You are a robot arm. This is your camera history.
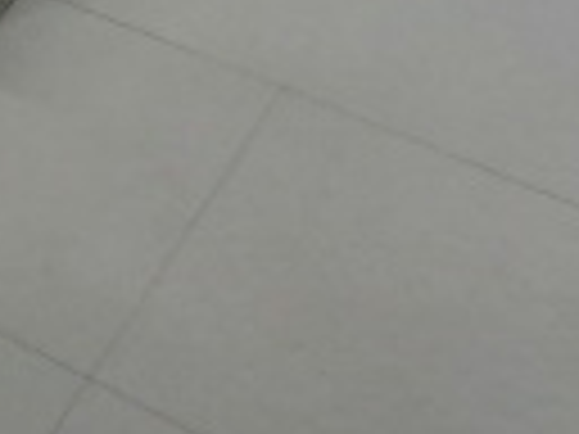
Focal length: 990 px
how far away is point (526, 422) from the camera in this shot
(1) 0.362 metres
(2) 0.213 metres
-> (2)
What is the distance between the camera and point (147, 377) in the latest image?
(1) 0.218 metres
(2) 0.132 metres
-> (1)
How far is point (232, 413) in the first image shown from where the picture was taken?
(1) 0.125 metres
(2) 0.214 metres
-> (2)
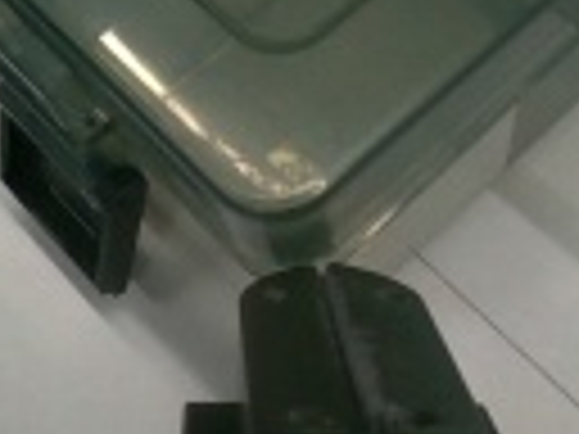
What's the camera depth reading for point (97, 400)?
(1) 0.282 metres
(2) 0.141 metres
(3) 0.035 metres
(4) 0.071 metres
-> (2)
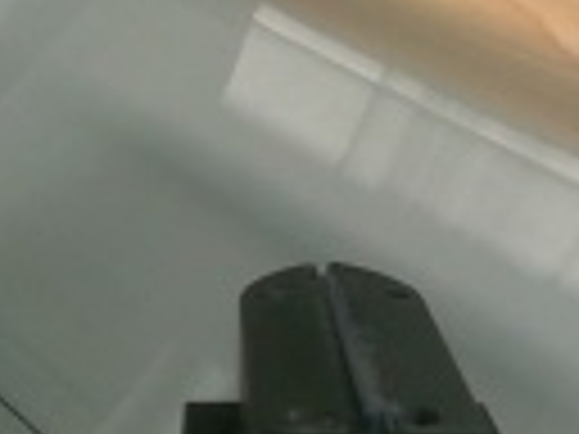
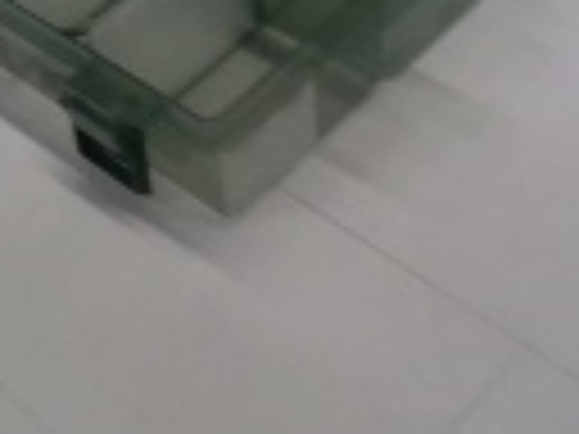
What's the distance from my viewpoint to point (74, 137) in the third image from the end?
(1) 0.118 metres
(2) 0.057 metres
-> (1)
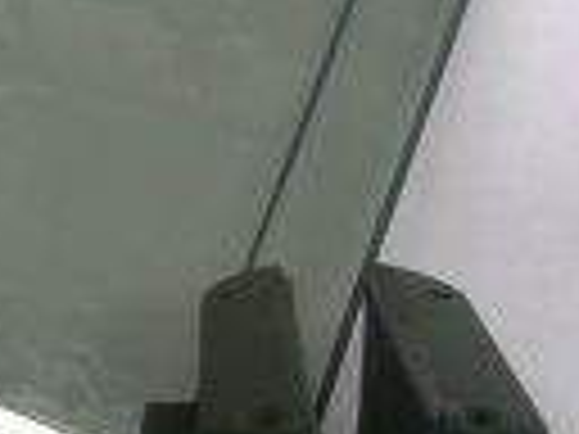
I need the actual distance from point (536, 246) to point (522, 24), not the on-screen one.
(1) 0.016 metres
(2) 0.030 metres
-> (2)
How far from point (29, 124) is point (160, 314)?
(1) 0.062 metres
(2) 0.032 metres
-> (2)
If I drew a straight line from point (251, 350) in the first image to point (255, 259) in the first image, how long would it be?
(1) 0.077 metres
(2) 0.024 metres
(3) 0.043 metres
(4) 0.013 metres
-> (2)
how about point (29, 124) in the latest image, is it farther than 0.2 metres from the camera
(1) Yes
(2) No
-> (2)
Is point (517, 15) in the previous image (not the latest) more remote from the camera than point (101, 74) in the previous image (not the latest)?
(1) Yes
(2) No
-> (1)
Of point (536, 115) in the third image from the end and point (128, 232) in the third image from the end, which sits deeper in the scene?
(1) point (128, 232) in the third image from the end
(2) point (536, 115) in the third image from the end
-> (2)
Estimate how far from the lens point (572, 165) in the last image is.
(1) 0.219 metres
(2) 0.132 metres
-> (2)
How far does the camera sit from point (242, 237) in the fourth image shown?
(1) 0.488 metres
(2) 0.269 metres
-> (2)
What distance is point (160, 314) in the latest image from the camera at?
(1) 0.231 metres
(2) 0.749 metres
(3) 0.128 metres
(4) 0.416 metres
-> (3)
